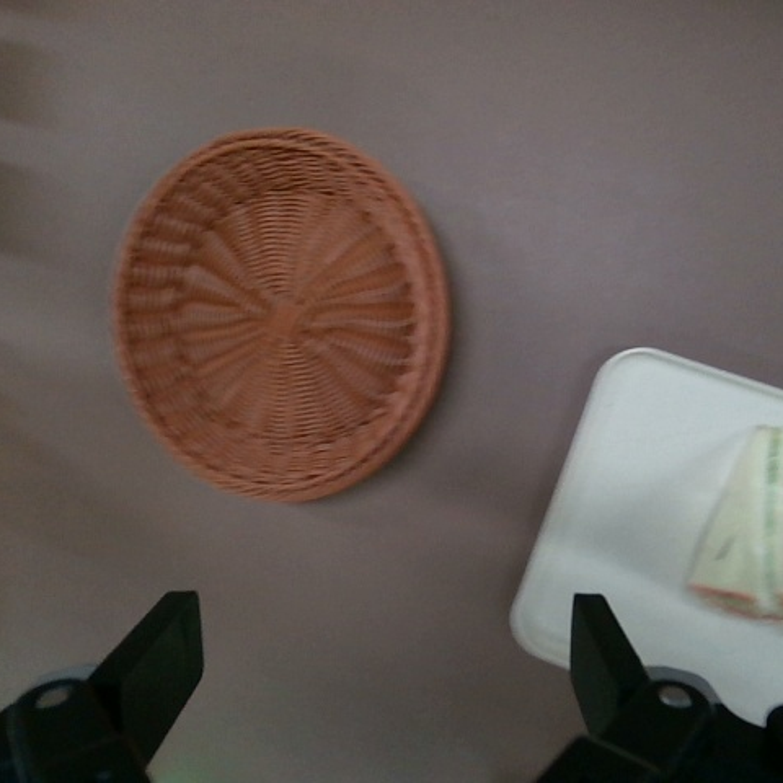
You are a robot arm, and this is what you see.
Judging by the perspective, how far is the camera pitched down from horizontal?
Around 72 degrees.
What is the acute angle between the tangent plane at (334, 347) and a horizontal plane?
Around 3 degrees.
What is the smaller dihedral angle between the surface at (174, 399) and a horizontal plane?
Around 49 degrees.
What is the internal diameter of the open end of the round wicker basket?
Around 10.7 inches.
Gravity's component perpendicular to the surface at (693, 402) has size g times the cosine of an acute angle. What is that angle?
Around 1 degree.
